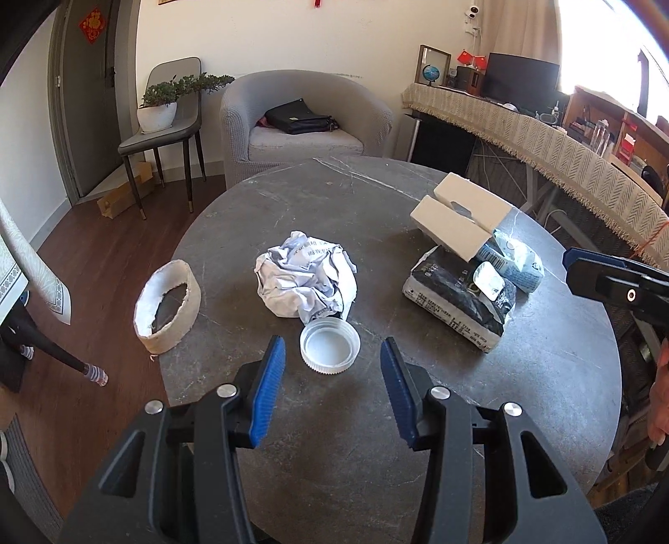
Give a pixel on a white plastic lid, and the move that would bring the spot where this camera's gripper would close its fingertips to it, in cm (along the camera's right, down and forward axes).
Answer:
(329, 346), offset (-0.1, 0.2, 0.1)

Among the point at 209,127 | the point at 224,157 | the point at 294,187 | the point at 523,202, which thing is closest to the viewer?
the point at 294,187

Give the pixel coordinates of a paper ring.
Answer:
[167,306]

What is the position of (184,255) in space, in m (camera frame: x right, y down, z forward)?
(-0.116, -0.017, 0.177)

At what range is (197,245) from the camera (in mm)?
187

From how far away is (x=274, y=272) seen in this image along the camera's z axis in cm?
13.5

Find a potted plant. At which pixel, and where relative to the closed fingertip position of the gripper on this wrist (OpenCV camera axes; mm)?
(161,107), offset (-797, -829, 671)

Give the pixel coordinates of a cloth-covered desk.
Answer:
(544, 134)

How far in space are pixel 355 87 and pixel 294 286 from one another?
1.28 meters

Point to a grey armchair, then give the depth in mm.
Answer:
[307, 144], 919 mm

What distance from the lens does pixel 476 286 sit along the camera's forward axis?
0.470 ft

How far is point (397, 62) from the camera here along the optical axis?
1.15 metres

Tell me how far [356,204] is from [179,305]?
7.48 inches

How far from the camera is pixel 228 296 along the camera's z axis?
155 mm

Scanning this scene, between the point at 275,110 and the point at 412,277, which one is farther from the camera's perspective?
the point at 275,110

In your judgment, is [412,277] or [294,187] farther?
[294,187]

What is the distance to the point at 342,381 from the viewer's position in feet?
0.41

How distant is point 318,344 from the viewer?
0.13 m

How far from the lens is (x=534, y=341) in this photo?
14.9cm

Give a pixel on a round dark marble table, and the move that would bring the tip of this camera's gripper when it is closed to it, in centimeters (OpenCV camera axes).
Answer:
(335,419), offset (0.2, 3.3, -2.1)

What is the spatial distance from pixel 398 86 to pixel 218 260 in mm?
1715

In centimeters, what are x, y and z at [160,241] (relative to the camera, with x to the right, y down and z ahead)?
(-77.5, -16.1, 96.6)

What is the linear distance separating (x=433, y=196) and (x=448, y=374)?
0.24 m
